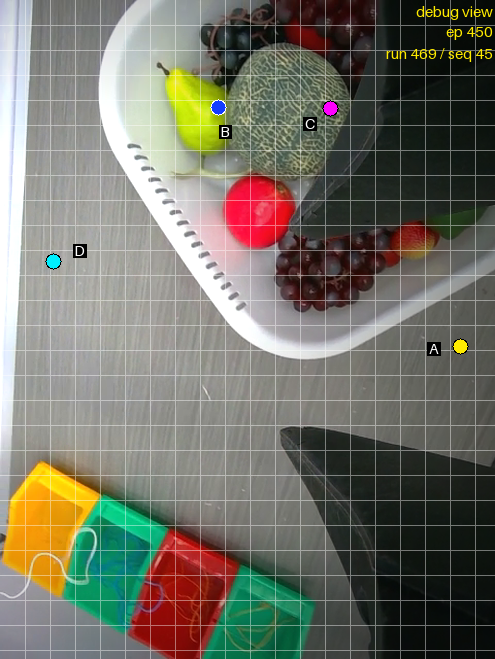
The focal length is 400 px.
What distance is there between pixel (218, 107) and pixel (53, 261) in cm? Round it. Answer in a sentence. Pixel (218, 107) and pixel (53, 261) are 34 cm apart.
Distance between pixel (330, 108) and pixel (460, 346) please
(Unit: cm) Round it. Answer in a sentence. The estimated distance from pixel (460, 346) to pixel (330, 108) is 30 cm.
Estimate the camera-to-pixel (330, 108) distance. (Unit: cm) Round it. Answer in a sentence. In this image, the depth of pixel (330, 108) is roughly 35 cm.
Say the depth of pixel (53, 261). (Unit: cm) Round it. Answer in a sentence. The depth of pixel (53, 261) is 59 cm.
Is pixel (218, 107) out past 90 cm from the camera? No.
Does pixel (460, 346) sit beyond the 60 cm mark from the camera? No.
